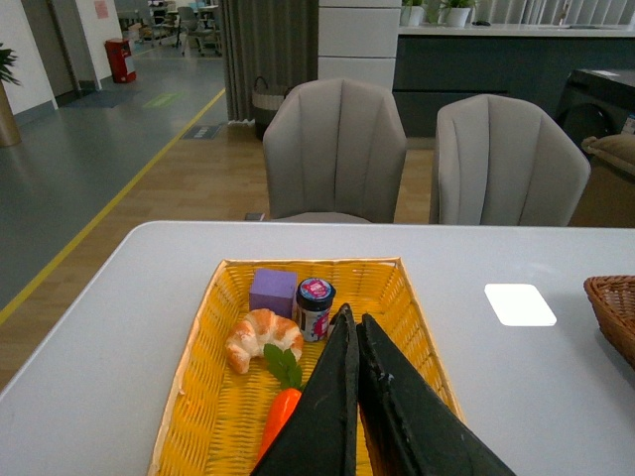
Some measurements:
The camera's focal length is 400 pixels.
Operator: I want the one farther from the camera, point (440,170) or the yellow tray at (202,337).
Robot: Point (440,170).
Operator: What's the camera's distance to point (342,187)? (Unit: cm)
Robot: 124.2 cm.
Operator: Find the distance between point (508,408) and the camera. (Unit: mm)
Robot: 459 mm.
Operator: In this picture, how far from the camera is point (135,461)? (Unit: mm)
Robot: 395 mm.
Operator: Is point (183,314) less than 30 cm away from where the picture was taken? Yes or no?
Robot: No.
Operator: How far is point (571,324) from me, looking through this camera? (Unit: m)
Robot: 0.577 m.
